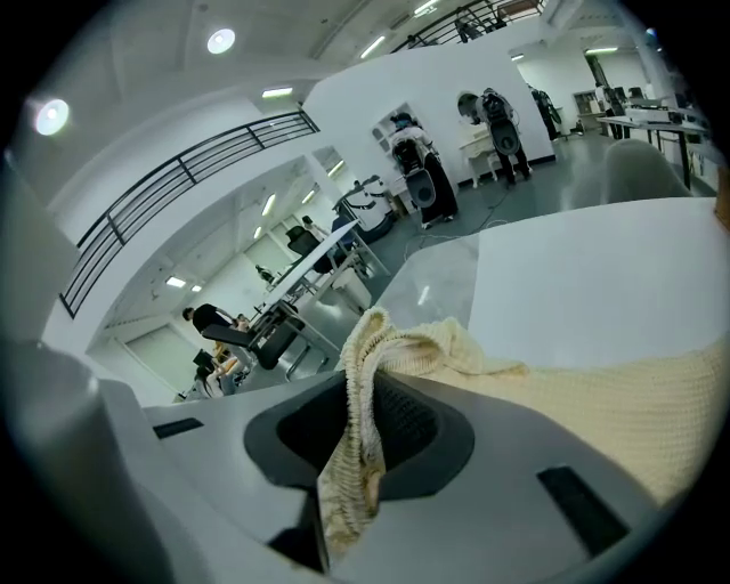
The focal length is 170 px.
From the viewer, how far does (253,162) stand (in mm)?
2416

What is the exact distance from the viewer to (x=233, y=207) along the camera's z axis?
2782 millimetres

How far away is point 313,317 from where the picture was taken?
2.553 m

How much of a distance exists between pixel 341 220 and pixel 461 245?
9.170ft

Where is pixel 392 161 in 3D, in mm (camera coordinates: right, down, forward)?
(571, -2576, 3008)

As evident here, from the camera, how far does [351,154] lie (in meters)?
3.405

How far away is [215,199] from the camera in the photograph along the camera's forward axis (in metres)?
2.050

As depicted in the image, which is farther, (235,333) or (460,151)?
(460,151)

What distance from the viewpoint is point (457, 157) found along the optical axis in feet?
8.025

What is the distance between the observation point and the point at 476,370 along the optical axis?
0.102 meters

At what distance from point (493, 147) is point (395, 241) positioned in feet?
7.312

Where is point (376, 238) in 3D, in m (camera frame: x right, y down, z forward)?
(0.245, -0.992, 3.386)

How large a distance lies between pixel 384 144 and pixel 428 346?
397.4 cm

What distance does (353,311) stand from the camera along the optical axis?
1963 millimetres

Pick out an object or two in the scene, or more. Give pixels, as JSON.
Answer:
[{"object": "cream knitted pants", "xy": [605, 411]}]

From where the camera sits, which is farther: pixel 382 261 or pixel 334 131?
pixel 334 131

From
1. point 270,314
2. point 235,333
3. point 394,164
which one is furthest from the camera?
point 394,164

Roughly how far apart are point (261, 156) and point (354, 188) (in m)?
1.923
